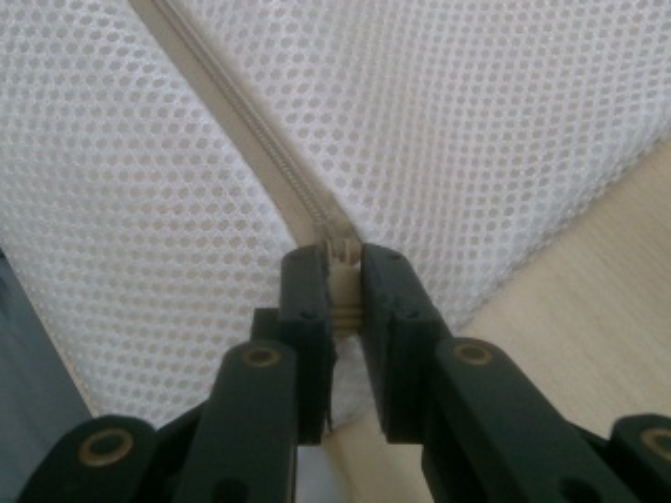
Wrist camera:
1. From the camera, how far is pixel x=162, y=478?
5.6 centimeters
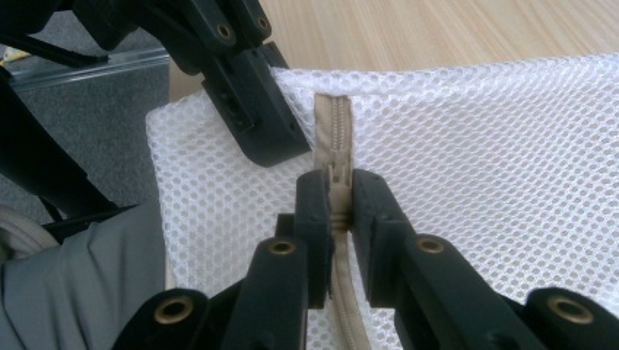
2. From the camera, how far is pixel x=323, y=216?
7.4 centimeters
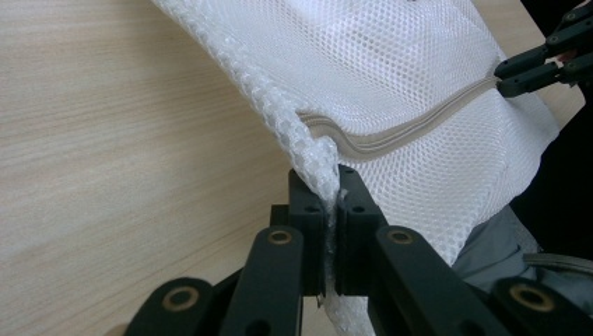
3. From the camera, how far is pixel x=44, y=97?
12.0 centimeters
